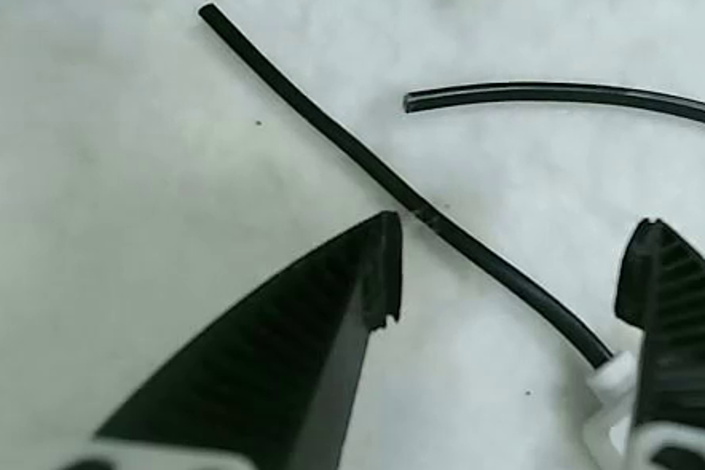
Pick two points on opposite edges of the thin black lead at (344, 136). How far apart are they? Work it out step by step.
Real size ≈ 13.6 cm
Edges: (198, 11), (605, 360)
Apparent size = √((605 − 198)² + (360 − 11)²) = 536 px
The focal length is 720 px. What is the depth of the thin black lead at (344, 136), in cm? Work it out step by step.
Depth = focal length × real size / apparent size = 720 × 13.6 / 536 = 18.3 cm
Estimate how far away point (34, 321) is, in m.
0.171
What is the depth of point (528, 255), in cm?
18.1
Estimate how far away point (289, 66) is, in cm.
19.5
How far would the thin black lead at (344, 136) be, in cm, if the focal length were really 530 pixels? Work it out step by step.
Depth = focal length × real size / apparent size = 530 × 13.6 / 536 = 13.4 cm
